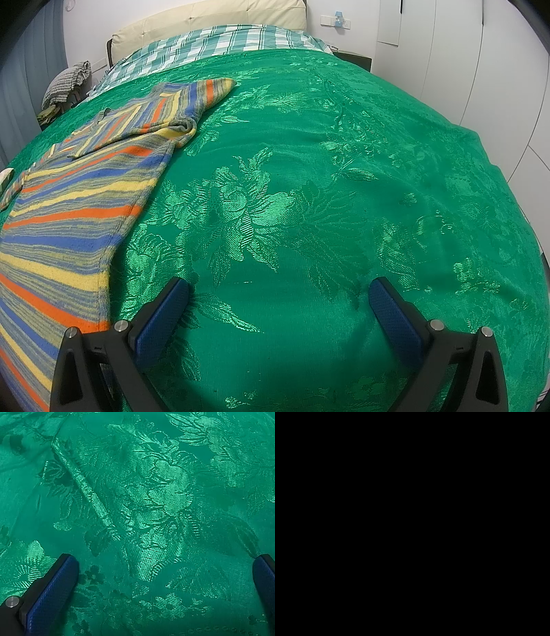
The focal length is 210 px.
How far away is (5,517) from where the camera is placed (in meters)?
0.116

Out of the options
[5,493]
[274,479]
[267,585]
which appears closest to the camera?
[267,585]

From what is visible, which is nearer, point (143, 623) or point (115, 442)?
point (143, 623)

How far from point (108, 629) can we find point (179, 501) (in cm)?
7.1

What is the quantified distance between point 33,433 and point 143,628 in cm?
16.0

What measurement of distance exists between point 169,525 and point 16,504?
3.84 inches

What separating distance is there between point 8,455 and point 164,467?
0.431 feet

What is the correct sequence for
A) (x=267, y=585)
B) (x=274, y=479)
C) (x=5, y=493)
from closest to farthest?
1. (x=267, y=585)
2. (x=274, y=479)
3. (x=5, y=493)

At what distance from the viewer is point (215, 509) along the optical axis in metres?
0.100

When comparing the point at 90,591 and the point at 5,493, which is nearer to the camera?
the point at 90,591

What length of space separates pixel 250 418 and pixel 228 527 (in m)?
0.096

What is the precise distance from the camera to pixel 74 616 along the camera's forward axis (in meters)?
0.087

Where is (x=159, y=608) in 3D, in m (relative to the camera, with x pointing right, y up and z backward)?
(0.009, -0.036, -0.084)

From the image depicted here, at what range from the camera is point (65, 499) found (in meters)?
0.115

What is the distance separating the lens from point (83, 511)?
4.33 inches

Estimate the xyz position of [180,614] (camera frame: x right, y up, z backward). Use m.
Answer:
(0.017, -0.039, -0.082)

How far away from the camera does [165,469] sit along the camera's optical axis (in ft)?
0.373

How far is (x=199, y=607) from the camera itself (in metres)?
0.082

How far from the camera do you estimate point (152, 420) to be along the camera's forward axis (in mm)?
133

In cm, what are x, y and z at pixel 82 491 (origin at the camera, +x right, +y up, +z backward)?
(-3.2, 1.8, -11.5)

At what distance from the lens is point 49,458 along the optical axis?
0.430 feet

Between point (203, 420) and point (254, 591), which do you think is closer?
point (254, 591)

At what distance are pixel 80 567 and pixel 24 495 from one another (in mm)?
65
